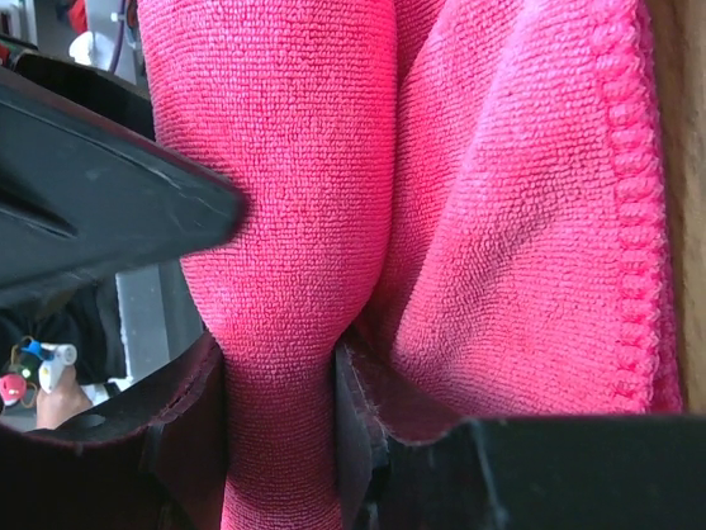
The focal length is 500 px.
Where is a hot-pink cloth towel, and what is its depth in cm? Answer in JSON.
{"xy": [431, 122], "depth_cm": 10.5}
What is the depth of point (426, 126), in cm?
10.6
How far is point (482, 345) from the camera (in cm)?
10.5
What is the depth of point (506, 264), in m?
0.10
